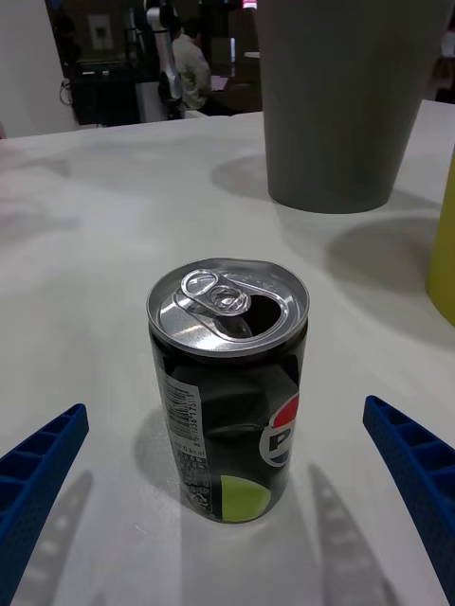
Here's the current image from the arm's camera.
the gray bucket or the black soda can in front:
the black soda can
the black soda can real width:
1.8 inches
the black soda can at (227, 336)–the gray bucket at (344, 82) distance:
13.3 inches
